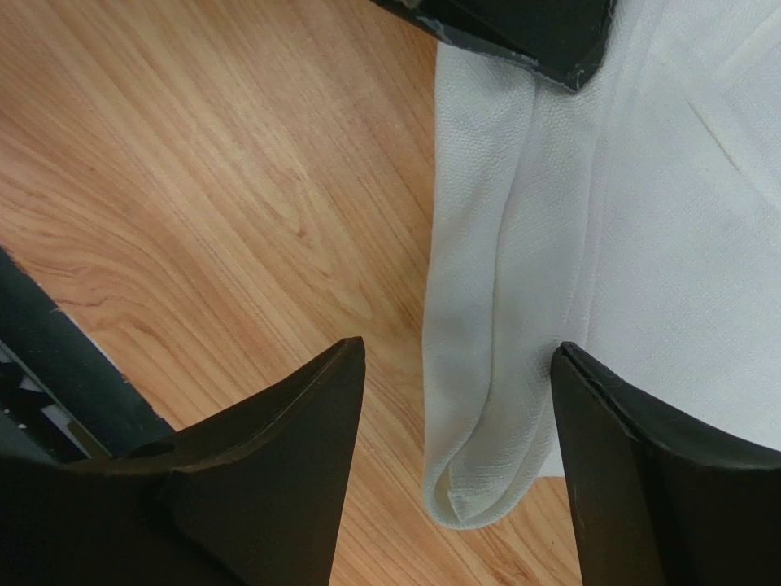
Input: how far left or right do the fingers have to go to be in line with the cloth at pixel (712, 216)
Measure in cm. Reply in plain English.
Output: The lateral move that lines the hand up with the cloth is 8.6 centimeters to the right.
Input: Depth to the cloth, please. Measure in cm. Reply in plain English.
Output: From the viewpoint of this photo, the cloth is 17.5 centimeters away.
